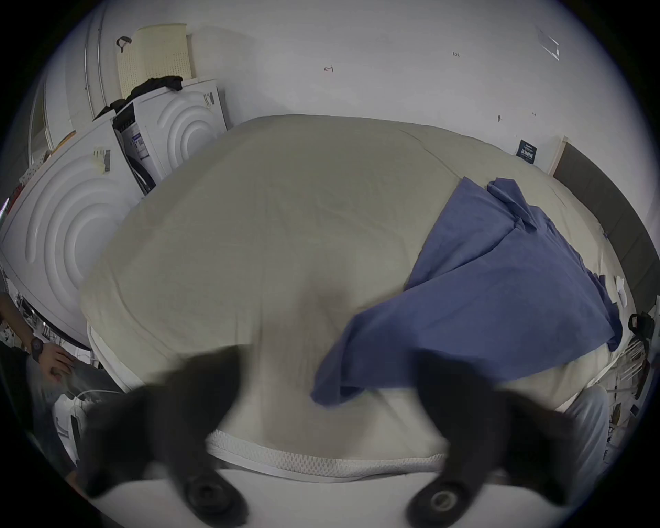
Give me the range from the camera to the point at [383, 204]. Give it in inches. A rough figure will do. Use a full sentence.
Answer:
From the viewpoint of this photo, the point at [383, 204] is 11 inches away.
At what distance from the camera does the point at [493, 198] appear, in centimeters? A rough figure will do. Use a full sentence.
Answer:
The distance from the camera to the point at [493, 198] is 30 centimeters.
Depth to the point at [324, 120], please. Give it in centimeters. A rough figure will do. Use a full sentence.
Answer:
The point at [324, 120] has a depth from the camera of 68 centimeters.
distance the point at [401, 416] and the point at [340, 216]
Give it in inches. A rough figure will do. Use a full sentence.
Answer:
The direct distance between the point at [401, 416] and the point at [340, 216] works out to 10 inches.
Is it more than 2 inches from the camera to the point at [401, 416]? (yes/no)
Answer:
yes
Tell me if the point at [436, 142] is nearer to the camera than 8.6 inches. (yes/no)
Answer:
no
